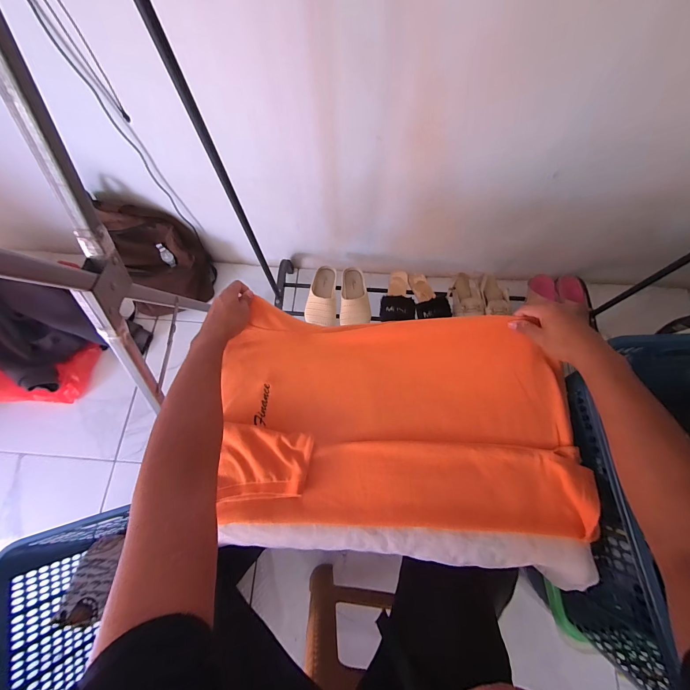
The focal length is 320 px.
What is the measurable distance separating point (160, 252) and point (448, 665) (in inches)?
51.18

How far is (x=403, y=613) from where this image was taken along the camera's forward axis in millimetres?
518

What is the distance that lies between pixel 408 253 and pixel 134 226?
0.93 m

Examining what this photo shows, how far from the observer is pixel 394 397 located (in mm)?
560

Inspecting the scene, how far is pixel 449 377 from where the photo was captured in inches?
22.28

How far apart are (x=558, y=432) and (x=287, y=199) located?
0.88 meters

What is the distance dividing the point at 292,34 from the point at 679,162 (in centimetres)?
92.7

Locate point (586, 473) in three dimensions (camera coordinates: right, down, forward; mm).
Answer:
(377, 200, 501)

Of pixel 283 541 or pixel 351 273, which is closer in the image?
pixel 283 541

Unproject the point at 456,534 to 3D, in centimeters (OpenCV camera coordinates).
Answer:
(17.0, 28.9, 49.0)

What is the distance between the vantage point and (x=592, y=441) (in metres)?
0.52

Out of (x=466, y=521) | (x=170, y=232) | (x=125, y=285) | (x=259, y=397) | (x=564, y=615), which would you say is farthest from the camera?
(x=170, y=232)

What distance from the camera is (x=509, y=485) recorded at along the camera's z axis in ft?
1.68

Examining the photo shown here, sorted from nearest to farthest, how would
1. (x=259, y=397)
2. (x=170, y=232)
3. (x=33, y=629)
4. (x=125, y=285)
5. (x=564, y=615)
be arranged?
(x=125, y=285) → (x=259, y=397) → (x=564, y=615) → (x=33, y=629) → (x=170, y=232)

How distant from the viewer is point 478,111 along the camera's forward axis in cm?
71.6

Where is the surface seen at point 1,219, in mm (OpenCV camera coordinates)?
(-1553, -570, 1453)

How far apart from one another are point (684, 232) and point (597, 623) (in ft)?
3.22

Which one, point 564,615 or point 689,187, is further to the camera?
point 689,187

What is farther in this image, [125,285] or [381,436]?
[381,436]

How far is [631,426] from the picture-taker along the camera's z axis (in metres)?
0.39

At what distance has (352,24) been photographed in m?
0.56

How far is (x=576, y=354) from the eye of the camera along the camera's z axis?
455 millimetres

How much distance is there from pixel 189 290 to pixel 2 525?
97.8 cm
